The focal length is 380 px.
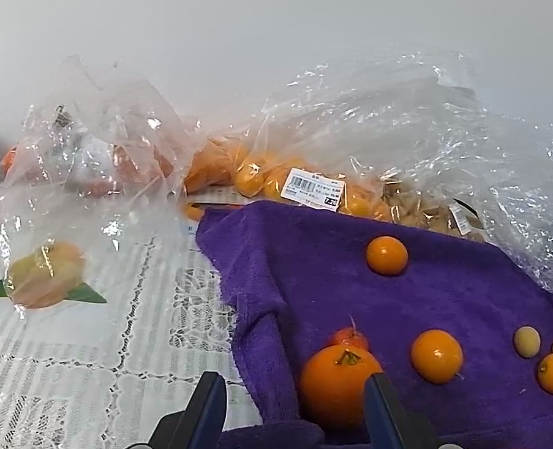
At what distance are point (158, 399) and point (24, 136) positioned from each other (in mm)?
246

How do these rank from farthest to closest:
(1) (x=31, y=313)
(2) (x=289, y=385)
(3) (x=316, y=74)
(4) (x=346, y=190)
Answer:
(3) (x=316, y=74) → (4) (x=346, y=190) → (1) (x=31, y=313) → (2) (x=289, y=385)

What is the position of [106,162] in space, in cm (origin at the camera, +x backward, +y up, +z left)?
(-27.5, 5.3, 13.4)

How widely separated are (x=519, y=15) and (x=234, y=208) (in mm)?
460

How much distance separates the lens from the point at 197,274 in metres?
0.255

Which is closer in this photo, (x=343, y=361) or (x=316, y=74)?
(x=343, y=361)

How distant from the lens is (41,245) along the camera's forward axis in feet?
0.701

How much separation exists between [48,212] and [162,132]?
0.413 ft

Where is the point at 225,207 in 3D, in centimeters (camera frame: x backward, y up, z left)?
(-34.9, 1.6, 4.8)

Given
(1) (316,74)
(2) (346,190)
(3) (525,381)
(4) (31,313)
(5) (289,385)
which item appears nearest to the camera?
(5) (289,385)

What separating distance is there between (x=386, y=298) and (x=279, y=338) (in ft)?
0.433

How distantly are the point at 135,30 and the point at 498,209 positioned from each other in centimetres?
45.0

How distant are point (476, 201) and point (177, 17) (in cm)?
38.5

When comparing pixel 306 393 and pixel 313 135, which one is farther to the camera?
pixel 313 135

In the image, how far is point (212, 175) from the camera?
0.386 metres

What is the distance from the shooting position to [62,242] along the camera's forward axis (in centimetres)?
23.0

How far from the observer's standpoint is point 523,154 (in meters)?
0.341

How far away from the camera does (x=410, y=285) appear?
29.8cm

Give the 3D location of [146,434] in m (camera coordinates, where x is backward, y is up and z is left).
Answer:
(-0.142, -0.091, 0.060)

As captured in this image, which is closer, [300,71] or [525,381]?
[525,381]

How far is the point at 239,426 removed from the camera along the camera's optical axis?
15.9 centimetres

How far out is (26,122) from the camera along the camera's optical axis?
0.928ft

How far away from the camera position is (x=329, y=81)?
0.407 meters
